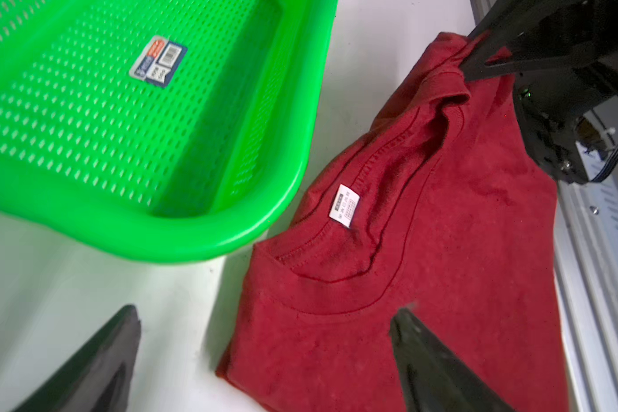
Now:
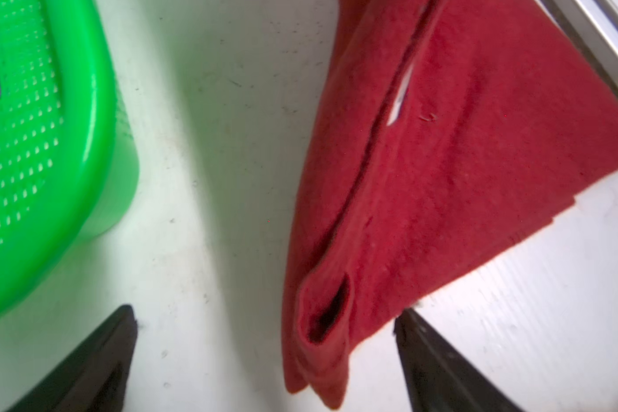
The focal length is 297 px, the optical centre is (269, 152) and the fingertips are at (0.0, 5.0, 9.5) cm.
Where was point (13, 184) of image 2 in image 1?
[126, 147]
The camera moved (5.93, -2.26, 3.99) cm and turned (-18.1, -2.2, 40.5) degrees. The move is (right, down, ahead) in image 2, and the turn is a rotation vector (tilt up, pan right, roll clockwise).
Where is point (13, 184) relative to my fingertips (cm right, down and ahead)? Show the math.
Same point in image 1: (126, 147)
Lens distortion: small
Without the rotation = (126, 147) rotated by (18.1, 2.2, -40.5) degrees = (138, 150)
Parallax in x = 138 − 13 = 125 px
Pixels from centre = 138 − 269 = -131 px
Depth = (focal length × move right − pixels from centre × move ahead) / parallax = (297 × 5.93 − (-131) × 3.99) / 125 = (1761.21 − (-522.69)) / 125 = 2283.9 / 125 = 18.3 cm
Right of the camera = (x − centre x) × depth / focal length = (13 − 269) × 18.3 / 297 = -15.8 cm
Down from the camera = (y − centre y) × depth / focal length = (184 − 152) × 18.3 / 297 = 2.0 cm
From the fingertips = (right, down, depth) − fingertips = (-15.8, 2.0, 18.3) − (0.0, 5.0, 9.5) = (-15.8, -3.0, 8.8) cm
Is that point where the fingertips would close? no
